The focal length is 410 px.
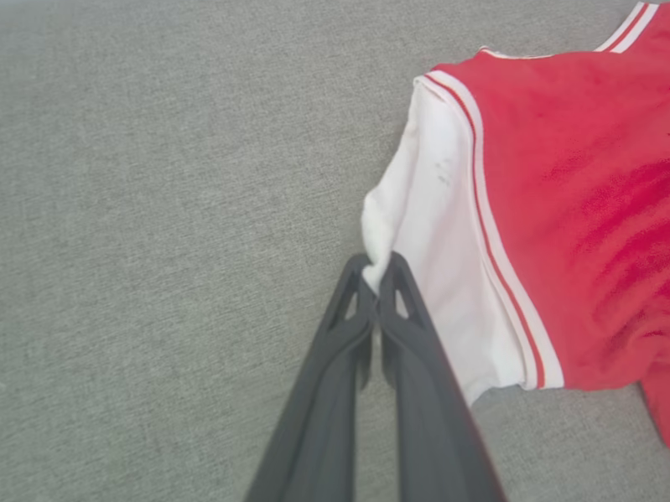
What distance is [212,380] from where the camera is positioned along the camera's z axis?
19.5 cm

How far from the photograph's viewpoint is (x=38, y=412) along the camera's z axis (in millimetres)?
195

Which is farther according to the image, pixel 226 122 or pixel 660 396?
pixel 226 122

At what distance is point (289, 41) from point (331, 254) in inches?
6.02

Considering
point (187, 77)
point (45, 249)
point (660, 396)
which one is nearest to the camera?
point (660, 396)

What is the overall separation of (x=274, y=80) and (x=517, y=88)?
147mm

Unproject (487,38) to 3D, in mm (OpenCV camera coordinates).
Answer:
(103, -145, 262)

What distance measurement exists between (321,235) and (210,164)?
0.244 feet

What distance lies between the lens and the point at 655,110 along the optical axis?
9.03 inches

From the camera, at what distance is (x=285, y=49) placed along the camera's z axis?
0.875ft

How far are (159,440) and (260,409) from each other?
0.143 ft

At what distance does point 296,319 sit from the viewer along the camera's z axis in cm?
20.2

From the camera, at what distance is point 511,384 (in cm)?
18.6

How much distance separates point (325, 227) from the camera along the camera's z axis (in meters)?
0.22

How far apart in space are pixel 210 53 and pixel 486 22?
0.19 meters

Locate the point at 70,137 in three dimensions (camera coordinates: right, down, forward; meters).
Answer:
(-0.148, -0.064, 0.246)

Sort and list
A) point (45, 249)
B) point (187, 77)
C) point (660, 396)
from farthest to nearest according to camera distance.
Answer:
point (187, 77)
point (45, 249)
point (660, 396)

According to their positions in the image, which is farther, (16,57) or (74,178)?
(16,57)

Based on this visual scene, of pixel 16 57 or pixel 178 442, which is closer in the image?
pixel 178 442

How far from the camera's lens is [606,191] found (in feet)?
0.69

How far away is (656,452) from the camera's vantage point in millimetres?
182

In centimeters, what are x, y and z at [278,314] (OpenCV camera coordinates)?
(-2.6, 3.0, 20.3)

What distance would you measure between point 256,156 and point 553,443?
21.1 centimetres
